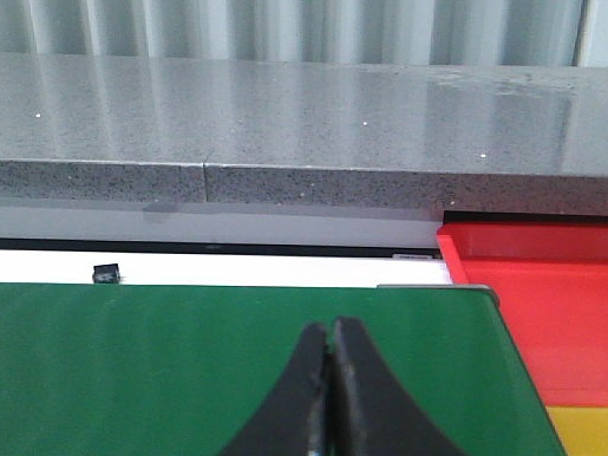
<question>Is point (x=503, y=235) or point (x=184, y=393) the nearer one?</question>
<answer>Point (x=184, y=393).</answer>
<question>For point (x=583, y=404) and point (x=355, y=206), which is farther from the camera?</question>
<answer>Point (x=355, y=206).</answer>
<question>whether point (x=145, y=4) is farther from the viewer than point (x=535, y=203)
(yes/no)</question>
<answer>Yes.</answer>
<question>What distance is point (x=257, y=249) from the camera at?</question>
<answer>About 57.8 centimeters.</answer>
<question>So how far is point (x=583, y=404) from point (x=503, y=235)?</question>
<answer>About 22.9 centimeters.</answer>
<question>Point (x=535, y=203) and point (x=184, y=393): distance?</question>
<answer>About 36.0 centimeters.</answer>
<question>How distant is point (x=257, y=249) from point (x=355, y=206)?</question>
<answer>About 11.2 centimeters.</answer>
